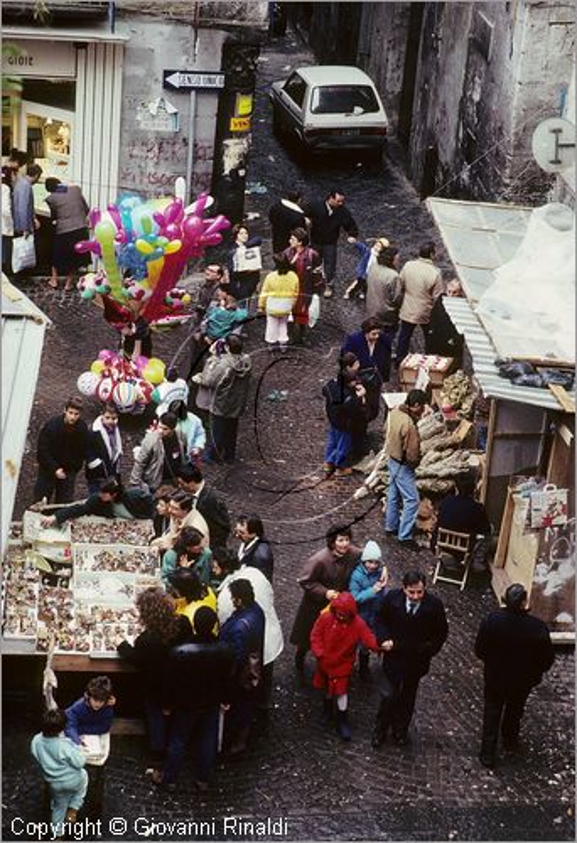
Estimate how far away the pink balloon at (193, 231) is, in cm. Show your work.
Endpoints: (192, 214), (192, 245)
Real span ≈ 30.3 cm
Span in pixels = 245 - 214 = 31 px
Focal length ≈ 1940 px
Distance = focal length * real span / span in pixels = 1940 * 30.3 / 31 = 1896.2 cm
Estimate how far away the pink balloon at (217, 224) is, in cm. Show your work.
Endpoints: (208, 224), (231, 224)
Real span ≈ 23.1 cm
Span in pixels = 231 - 208 = 23 px
Distance = focal length * real span / span in pixels = 1940 * 23.1 / 23 = 1948.4 cm
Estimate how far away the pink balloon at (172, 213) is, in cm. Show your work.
Endpoints: (174, 198), (174, 223)
Real span ≈ 25.3 cm
Span in pixels = 223 - 198 = 25 px
Distance = focal length * real span / span in pixels = 1940 * 25.3 / 25 = 1963.3 cm
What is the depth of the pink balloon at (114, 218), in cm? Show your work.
Endpoints: (109, 205), (121, 229)
Real span ≈ 26.6 cm
Span in pixels = sqrt((121 - 109)^2 + (229 - 205)^2) = 27 px
Distance = focal length * real span / span in pixels = 1940 * 26.6 / 27 = 1911.3 cm
